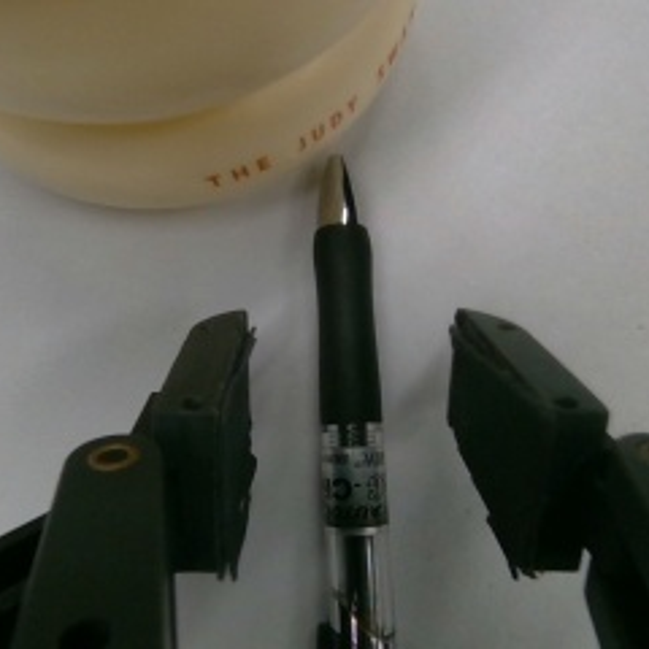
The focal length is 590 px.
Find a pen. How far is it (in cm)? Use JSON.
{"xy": [366, 536], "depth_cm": 10.5}
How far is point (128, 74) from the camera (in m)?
0.074
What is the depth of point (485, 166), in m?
0.128
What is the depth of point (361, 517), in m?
0.105
